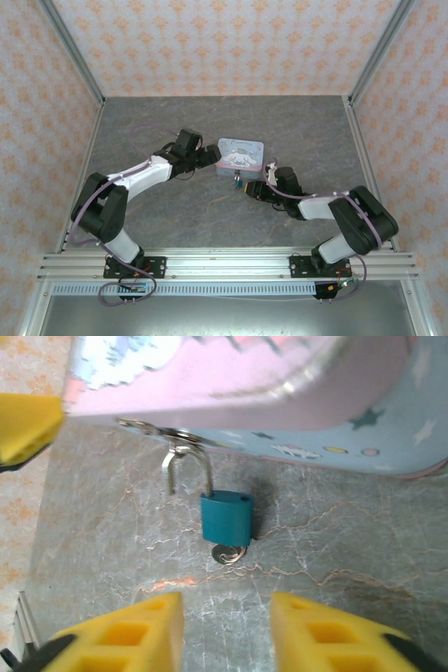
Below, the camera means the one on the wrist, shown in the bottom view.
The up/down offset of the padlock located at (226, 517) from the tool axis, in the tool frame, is 0.012 meters up.
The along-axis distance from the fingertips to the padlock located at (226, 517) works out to 0.041 meters.
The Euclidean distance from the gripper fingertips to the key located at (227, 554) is 0.055 meters.
